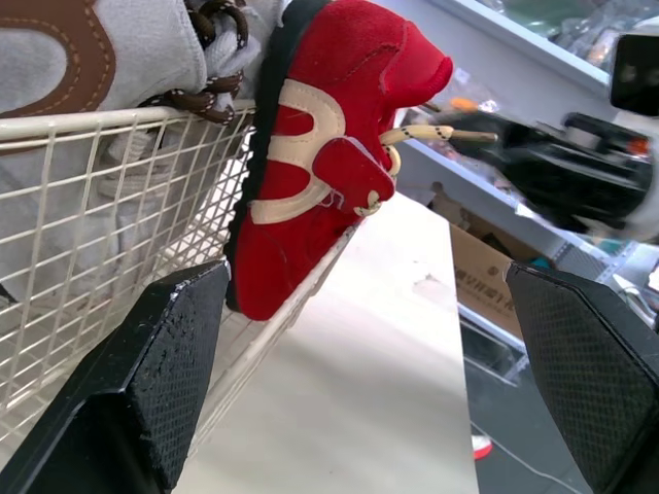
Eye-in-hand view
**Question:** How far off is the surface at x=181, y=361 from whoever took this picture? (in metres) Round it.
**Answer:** 0.07 metres.

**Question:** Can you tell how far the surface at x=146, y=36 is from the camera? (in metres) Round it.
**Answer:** 0.10 metres.

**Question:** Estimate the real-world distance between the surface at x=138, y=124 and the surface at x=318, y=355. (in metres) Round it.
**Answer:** 0.21 metres.

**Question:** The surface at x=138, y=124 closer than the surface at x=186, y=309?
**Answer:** Nope.

